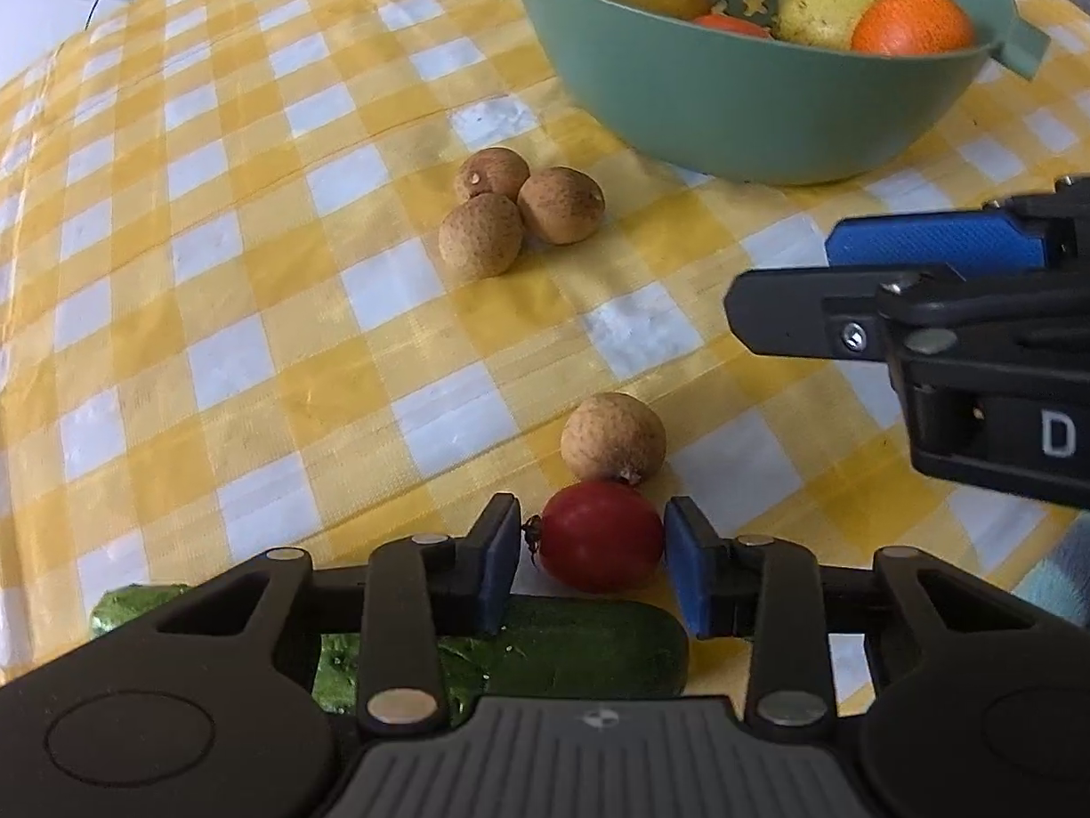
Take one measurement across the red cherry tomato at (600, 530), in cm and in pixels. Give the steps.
Actual span ≈ 2.6 cm
Endpoints: (600, 481), (600, 593)
Span in pixels = 593 - 481 = 112 px
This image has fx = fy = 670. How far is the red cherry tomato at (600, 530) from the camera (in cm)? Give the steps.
Depth = focal length × actual span / span in pixels = 670 × 2.6 / 112 = 15.6 cm
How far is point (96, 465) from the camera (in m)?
0.18
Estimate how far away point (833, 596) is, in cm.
9.2
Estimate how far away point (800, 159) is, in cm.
20.4
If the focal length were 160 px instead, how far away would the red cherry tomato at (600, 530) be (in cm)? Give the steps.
Depth = focal length × actual span / span in pixels = 160 × 2.6 / 112 = 3.7 cm
